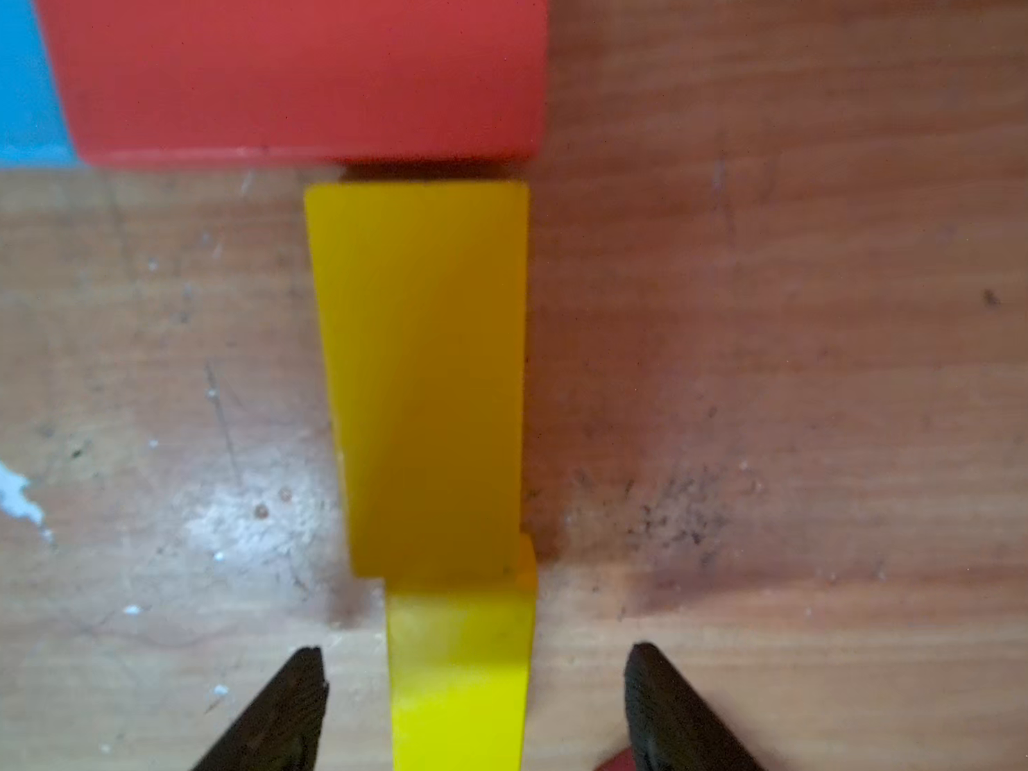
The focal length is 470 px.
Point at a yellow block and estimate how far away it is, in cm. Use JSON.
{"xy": [461, 631], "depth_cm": 8.8}
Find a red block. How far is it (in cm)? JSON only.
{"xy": [235, 82], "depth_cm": 6.0}
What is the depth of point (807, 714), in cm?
12.1
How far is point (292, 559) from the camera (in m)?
0.101
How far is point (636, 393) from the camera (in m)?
0.090
